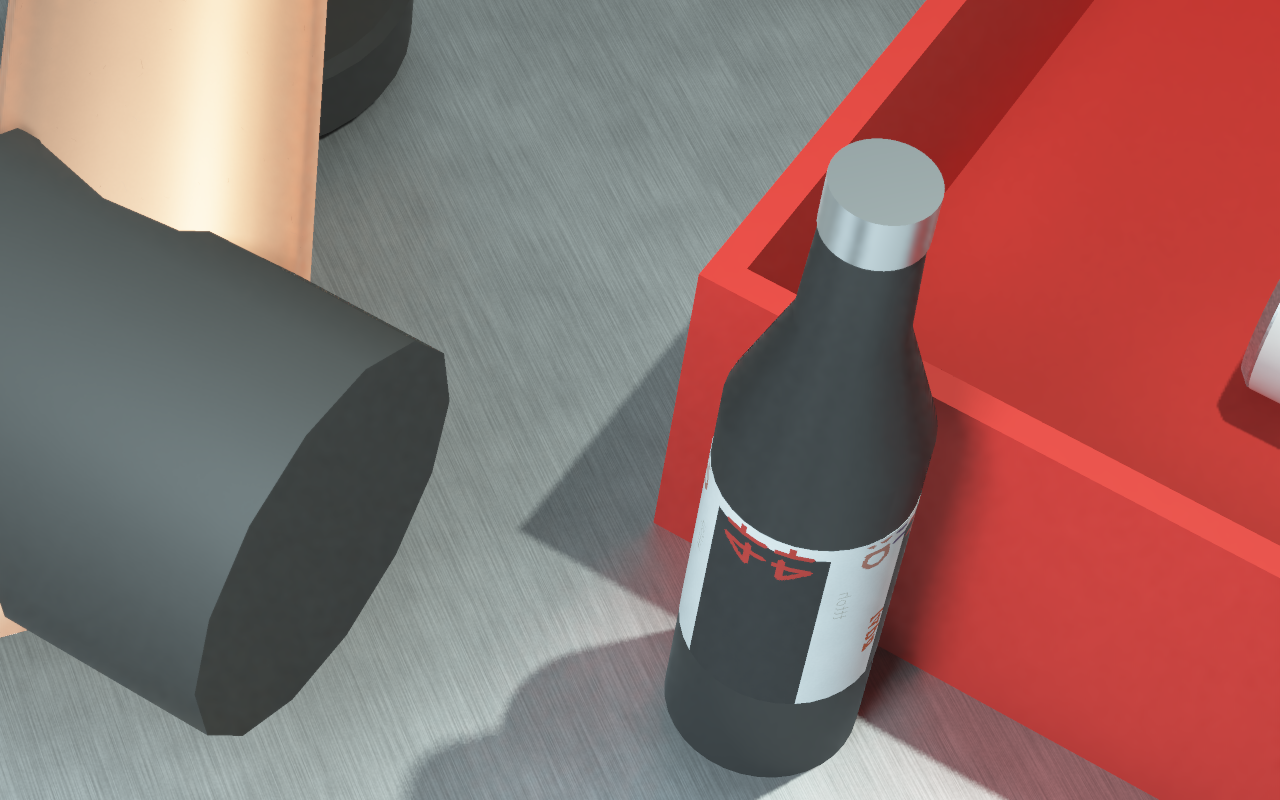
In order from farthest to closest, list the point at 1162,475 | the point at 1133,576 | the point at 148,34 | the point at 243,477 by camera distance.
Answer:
1. the point at 1162,475
2. the point at 1133,576
3. the point at 148,34
4. the point at 243,477

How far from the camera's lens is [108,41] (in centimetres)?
77.9

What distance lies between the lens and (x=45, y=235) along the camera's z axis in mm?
738

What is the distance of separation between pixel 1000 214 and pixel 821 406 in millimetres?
293

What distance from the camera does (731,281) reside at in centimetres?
92.6

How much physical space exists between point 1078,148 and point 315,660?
450 millimetres

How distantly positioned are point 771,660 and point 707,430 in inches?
3.48

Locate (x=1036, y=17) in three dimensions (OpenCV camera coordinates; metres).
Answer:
(0.138, -0.134, 1.116)

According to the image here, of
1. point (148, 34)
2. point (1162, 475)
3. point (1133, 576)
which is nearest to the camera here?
point (148, 34)

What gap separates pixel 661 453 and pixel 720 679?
0.405ft

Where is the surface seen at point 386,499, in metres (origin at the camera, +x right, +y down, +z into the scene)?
(-0.062, 0.024, 0.780)

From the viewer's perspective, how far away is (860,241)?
2.624 ft

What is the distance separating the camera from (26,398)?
2.362ft

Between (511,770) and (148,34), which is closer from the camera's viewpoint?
(148,34)

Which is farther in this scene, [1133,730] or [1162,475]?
[1162,475]

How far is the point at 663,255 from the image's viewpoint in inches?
42.96

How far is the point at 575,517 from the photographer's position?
1.02 meters

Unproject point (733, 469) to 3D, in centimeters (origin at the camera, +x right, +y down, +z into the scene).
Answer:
(2.5, 1.9, 86.9)

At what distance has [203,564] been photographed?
70.9 centimetres

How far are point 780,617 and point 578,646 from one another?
10.5 cm

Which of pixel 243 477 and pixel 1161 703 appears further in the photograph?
pixel 1161 703

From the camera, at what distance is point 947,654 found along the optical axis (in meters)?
0.98

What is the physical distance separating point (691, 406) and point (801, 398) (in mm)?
128
